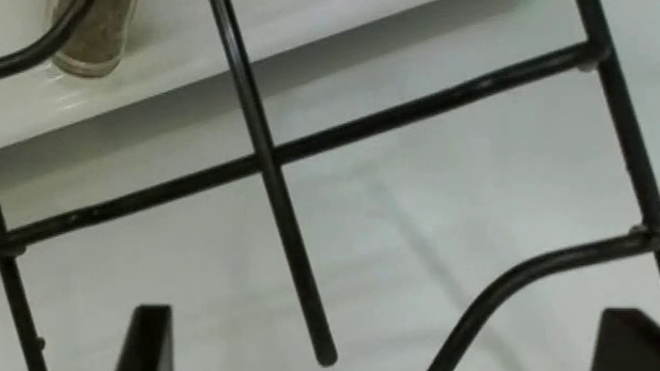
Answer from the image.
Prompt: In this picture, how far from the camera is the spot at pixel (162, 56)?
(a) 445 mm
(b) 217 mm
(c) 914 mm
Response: (a)

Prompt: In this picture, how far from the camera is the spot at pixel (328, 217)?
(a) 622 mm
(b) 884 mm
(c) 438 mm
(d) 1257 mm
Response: (c)

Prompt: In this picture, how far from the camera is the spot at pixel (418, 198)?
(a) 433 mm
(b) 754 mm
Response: (a)

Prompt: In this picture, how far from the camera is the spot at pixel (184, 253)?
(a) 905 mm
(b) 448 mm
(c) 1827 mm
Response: (b)

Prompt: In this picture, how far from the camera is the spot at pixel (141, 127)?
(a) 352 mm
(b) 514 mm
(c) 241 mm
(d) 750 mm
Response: (b)

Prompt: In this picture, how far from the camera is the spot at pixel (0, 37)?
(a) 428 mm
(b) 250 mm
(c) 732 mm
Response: (a)

